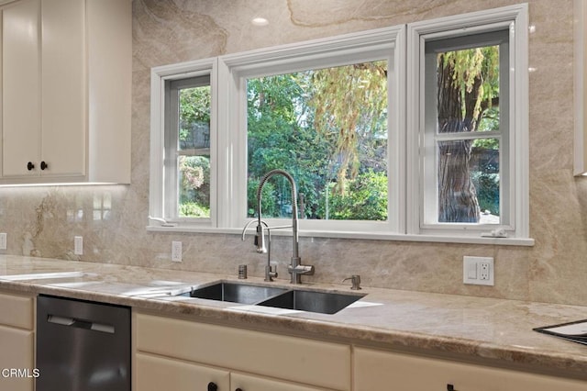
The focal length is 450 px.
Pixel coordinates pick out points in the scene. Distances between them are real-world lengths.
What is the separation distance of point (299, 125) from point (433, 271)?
0.98 m

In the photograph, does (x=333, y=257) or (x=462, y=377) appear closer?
(x=462, y=377)

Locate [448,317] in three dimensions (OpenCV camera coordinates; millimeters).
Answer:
(508, 399, 1479)

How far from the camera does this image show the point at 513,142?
5.82 feet

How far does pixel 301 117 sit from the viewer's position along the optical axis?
7.57ft

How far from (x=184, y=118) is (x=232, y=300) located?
111 centimetres

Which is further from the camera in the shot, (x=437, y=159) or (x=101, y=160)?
(x=101, y=160)

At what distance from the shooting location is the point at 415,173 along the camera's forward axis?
6.34ft

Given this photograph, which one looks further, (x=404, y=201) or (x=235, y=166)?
(x=235, y=166)

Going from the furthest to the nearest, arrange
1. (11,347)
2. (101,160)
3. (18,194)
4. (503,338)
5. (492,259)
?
(18,194) > (101,160) > (11,347) > (492,259) > (503,338)

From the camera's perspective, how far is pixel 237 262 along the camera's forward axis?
2.31 m

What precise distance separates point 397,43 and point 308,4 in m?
0.50

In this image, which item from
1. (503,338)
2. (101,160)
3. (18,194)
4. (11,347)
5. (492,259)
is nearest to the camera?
(503,338)

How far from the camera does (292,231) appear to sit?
2.20m

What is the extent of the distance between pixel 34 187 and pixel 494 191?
9.45 ft

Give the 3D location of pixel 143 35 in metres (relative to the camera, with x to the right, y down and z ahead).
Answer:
(-0.88, -0.94, 2.65)

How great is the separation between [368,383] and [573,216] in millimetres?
992

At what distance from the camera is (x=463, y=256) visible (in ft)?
5.98

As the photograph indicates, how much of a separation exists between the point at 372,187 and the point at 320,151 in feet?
1.06

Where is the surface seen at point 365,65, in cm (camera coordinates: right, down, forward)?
(34, -62, 215)

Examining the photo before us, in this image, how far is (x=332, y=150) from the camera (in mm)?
2229

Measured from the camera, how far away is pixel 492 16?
5.88ft

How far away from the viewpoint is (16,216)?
3.17 meters
